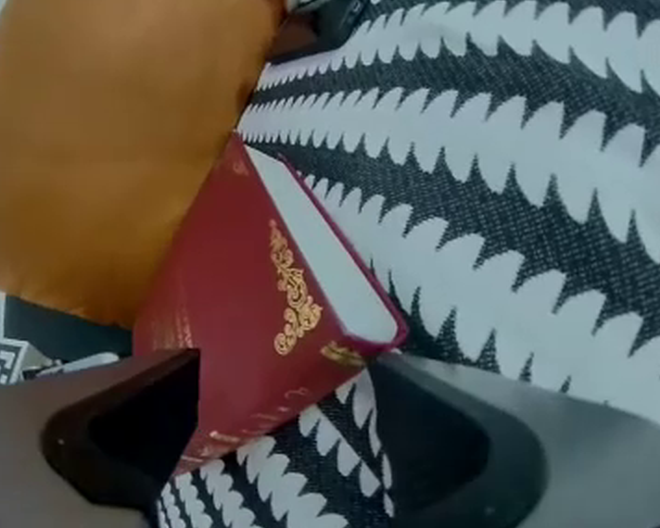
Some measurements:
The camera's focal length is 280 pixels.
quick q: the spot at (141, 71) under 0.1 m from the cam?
no
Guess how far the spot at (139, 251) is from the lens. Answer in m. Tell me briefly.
That's 0.294 m.
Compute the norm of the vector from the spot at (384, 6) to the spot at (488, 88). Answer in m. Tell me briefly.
About 0.121 m, straight-line.
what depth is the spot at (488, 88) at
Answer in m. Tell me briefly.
Maybe 0.111 m.
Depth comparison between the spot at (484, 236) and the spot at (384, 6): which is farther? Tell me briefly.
The spot at (384, 6), by depth.
